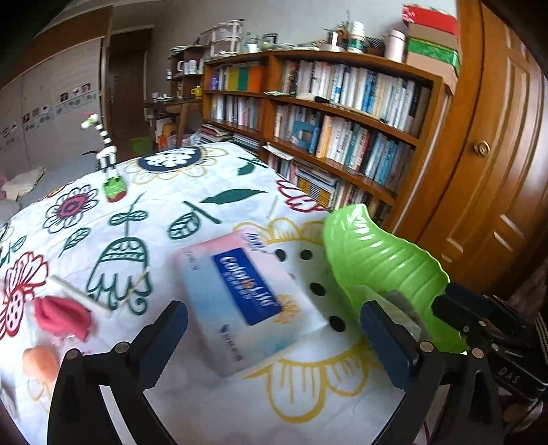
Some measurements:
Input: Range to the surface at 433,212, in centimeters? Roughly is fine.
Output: 75 centimeters.
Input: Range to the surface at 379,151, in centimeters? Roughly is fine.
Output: 73 centimeters.
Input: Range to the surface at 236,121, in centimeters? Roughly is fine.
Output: 131 centimeters.
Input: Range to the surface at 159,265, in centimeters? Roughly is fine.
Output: 22 centimeters.
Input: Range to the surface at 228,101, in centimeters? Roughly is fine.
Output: 128 centimeters.
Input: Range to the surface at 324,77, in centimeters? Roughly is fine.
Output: 73 centimeters.
